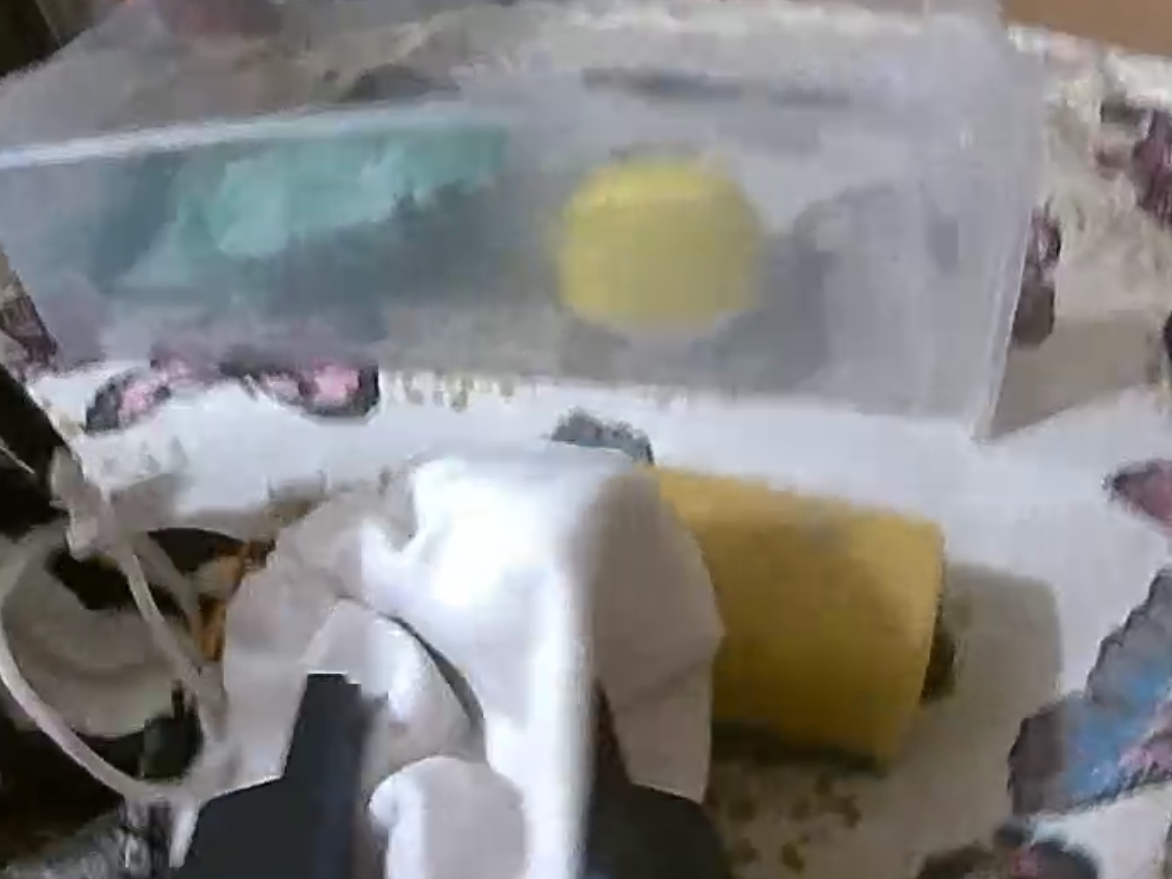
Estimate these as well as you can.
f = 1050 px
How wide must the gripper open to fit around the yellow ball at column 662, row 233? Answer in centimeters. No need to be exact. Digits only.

4

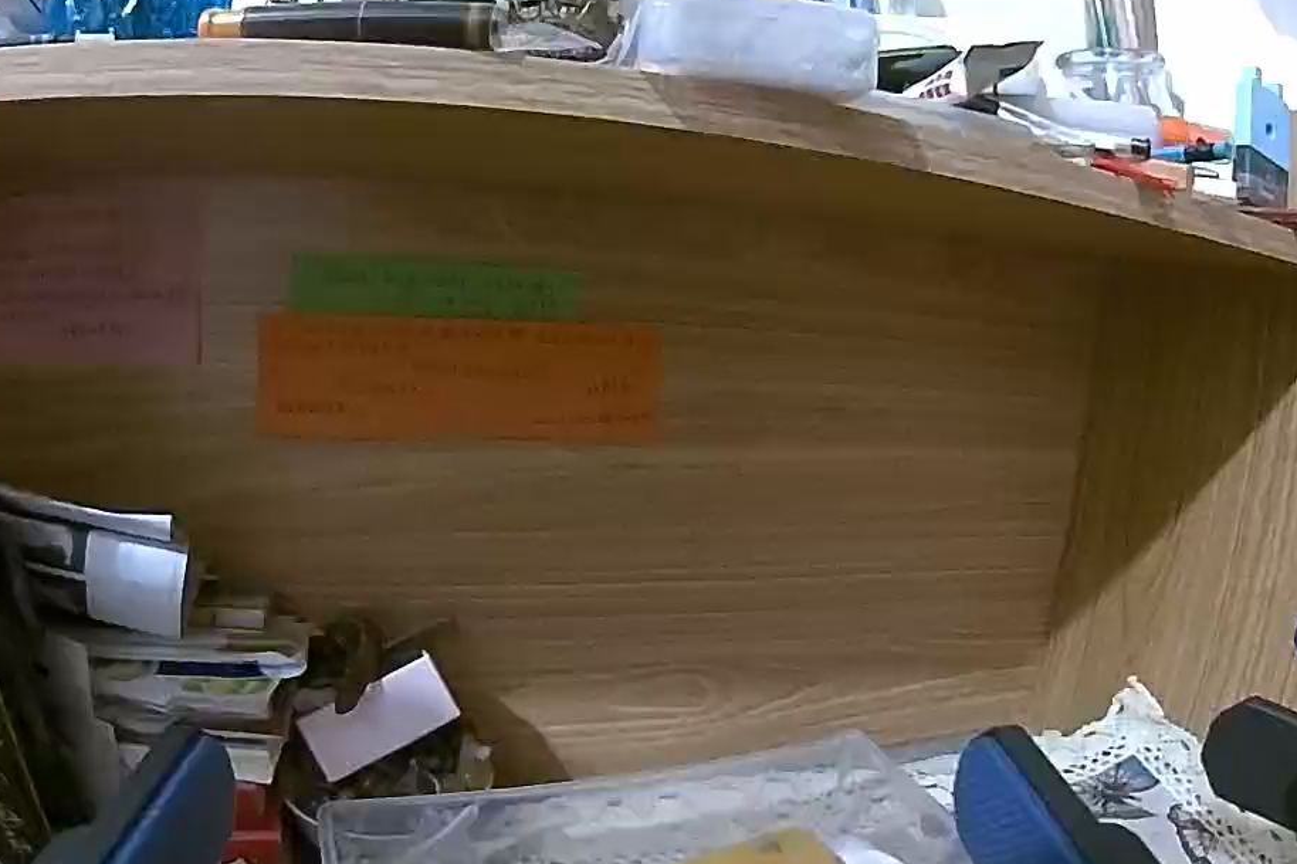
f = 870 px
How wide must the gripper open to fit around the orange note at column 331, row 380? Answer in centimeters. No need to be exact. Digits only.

6

